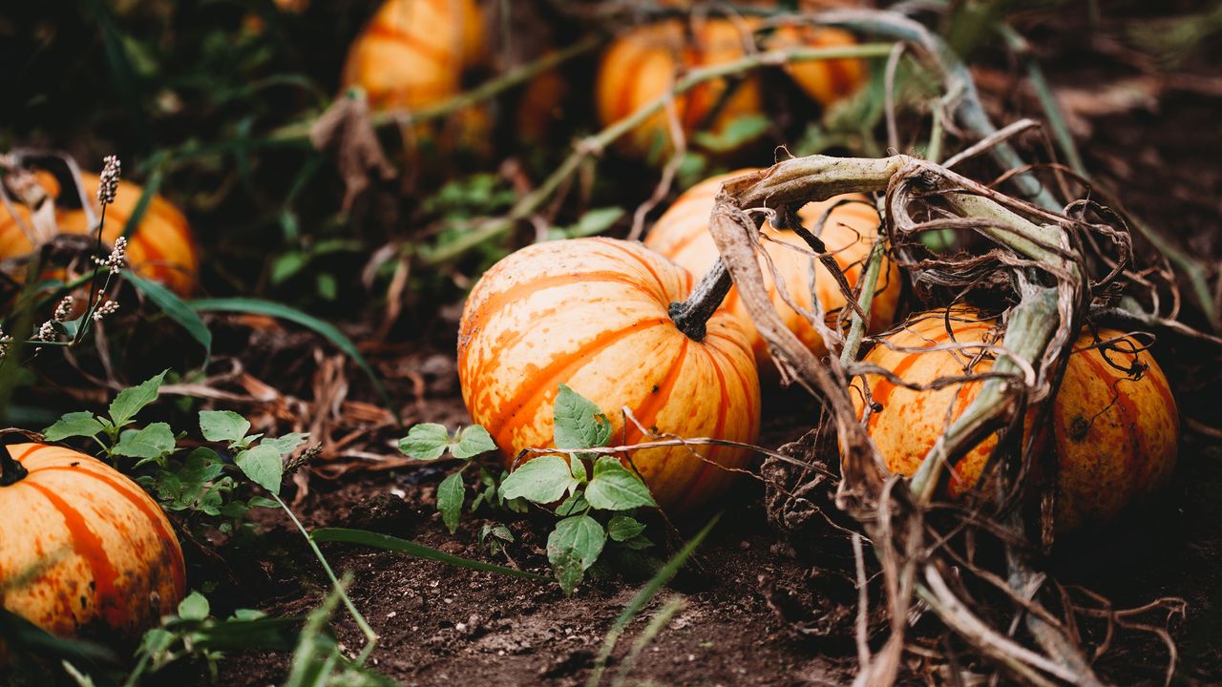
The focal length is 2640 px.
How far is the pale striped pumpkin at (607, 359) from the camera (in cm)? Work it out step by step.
Opposite edges: (457, 372), (759, 374)
Actual size ≈ 11.8 cm
Size in pixels = √((759 - 457)² + (374 - 372)²) = 302 px
Depth = focal length · actual size / size in pixels = 2640 · 11.8 / 302 = 103.2 cm
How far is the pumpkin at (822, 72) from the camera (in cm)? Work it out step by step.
Opposite edges: (781, 26), (848, 97)
Actual size ≈ 5.1 cm
Size in pixels = √((848 - 781)² + (97 - 26)²) = 98 px
Depth = focal length · actual size / size in pixels = 2640 · 5.1 / 98 = 137.4 cm
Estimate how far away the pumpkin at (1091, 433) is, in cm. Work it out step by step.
Opposite edges: (849, 392), (1178, 445)
Actual size ≈ 12.7 cm
Size in pixels = √((1178 - 849)² + (445 - 392)²) = 333 px
Depth = focal length · actual size / size in pixels = 2640 · 12.7 / 333 = 100.7 cm
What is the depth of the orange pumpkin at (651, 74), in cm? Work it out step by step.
Opposite edges: (595, 90), (760, 90)
Actual size ≈ 8.5 cm
Size in pixels = 760 - 595 = 165 px
Depth = focal length · actual size / size in pixels = 2640 · 8.5 / 165 = 136.0 cm
